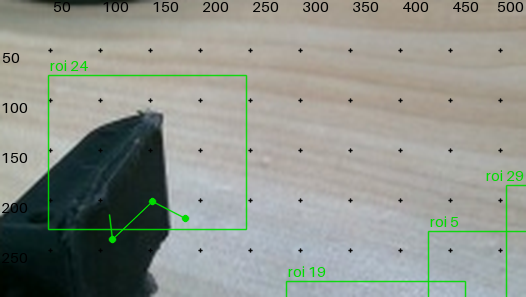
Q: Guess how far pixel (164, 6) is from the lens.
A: Its depth is about 0.191 metres.
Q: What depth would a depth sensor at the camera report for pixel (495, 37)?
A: 0.178 metres, roughly.
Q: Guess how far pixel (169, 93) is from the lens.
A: It's roughly 0.168 metres from the lens.
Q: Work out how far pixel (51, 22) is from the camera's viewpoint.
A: 0.189 metres from the camera.
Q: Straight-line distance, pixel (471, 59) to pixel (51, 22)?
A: Close to 0.134 metres.
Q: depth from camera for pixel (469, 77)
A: Close to 0.168 metres.
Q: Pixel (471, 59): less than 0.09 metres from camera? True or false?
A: false
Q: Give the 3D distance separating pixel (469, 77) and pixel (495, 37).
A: Roughly 0.022 metres in a straight line.
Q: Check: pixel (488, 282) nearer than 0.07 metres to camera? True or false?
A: false
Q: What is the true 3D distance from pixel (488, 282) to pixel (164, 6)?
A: It comes to 0.130 metres.
